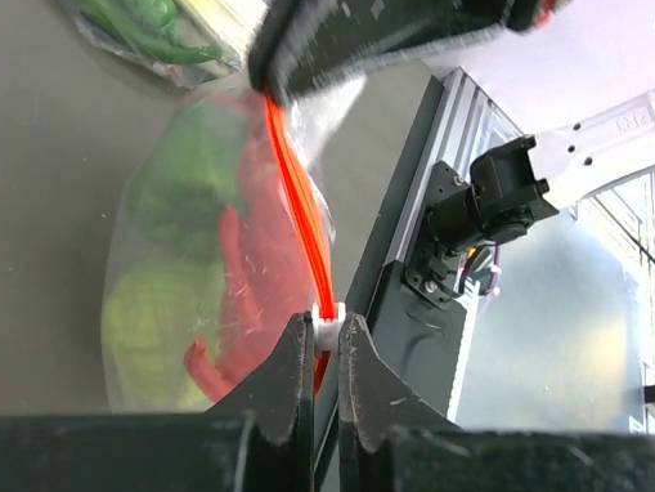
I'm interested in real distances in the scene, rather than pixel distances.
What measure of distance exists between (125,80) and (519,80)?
0.584 meters

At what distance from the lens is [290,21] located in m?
0.125

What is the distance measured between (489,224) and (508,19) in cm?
38.1

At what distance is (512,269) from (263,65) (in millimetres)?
618

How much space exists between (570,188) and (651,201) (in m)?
0.802

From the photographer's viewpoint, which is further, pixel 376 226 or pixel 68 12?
pixel 376 226

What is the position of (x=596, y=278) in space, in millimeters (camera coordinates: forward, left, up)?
(821, -442, -54)

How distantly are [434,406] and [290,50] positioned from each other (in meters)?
0.450

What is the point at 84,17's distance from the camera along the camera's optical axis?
408 mm

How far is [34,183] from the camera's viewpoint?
352 millimetres

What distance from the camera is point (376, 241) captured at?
55.0 centimetres

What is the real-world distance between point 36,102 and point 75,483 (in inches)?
16.31

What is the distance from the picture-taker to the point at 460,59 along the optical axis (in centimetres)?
77.2

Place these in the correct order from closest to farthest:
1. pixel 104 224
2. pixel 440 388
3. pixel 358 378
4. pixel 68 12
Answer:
pixel 358 378, pixel 104 224, pixel 68 12, pixel 440 388

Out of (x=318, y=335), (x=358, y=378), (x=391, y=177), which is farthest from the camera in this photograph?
(x=391, y=177)

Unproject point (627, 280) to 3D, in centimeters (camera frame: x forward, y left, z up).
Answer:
(89.2, -53.5, -6.1)

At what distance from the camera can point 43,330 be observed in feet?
1.065

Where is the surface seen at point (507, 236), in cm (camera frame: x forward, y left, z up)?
(51.4, -18.4, 1.0)

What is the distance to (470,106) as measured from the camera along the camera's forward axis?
2.494ft

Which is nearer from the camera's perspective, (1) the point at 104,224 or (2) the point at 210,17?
(1) the point at 104,224

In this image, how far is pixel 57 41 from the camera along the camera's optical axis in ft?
1.311

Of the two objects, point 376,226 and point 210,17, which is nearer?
point 210,17

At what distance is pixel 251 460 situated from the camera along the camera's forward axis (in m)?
0.039
